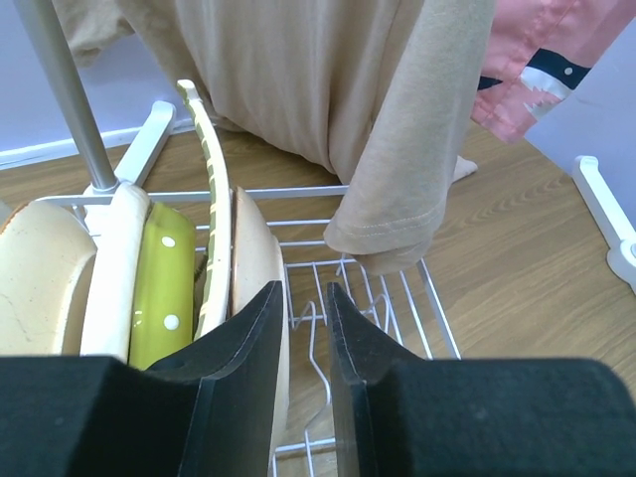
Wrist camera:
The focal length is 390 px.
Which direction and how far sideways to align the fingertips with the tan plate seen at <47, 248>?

Left: 13.1cm.

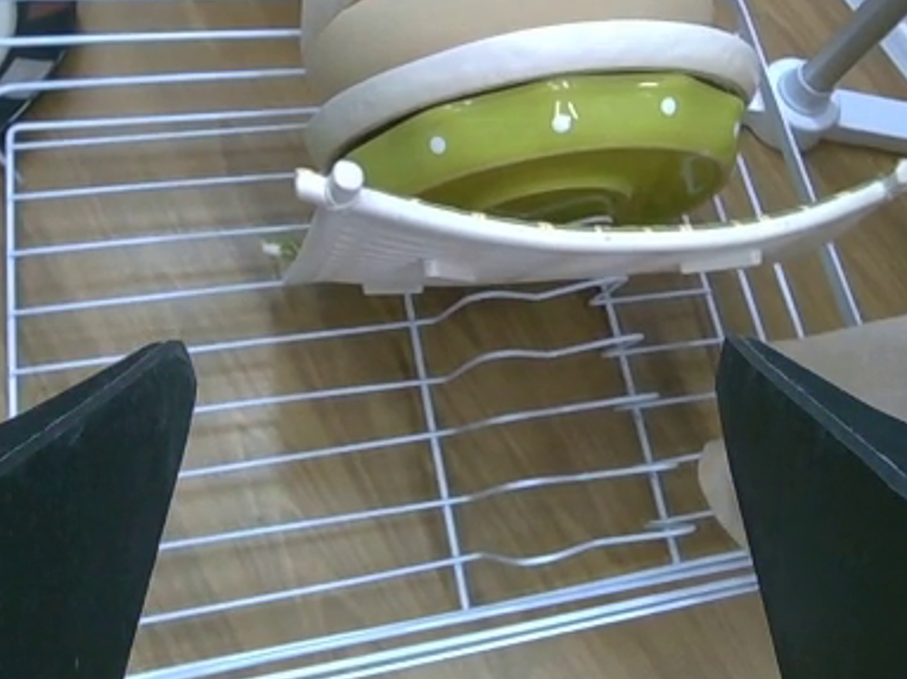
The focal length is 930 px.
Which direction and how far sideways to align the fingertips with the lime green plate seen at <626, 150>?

Right: 6.2cm.

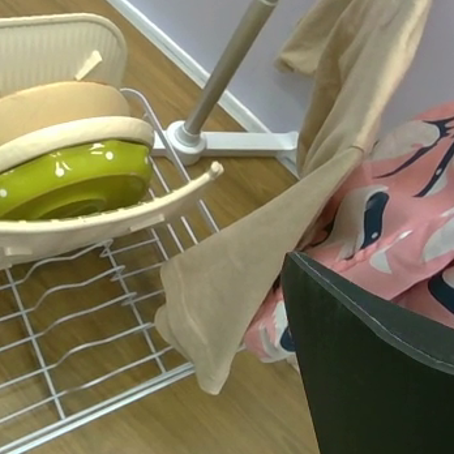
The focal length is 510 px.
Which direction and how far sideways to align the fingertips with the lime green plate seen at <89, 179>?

Left: 4.6cm.

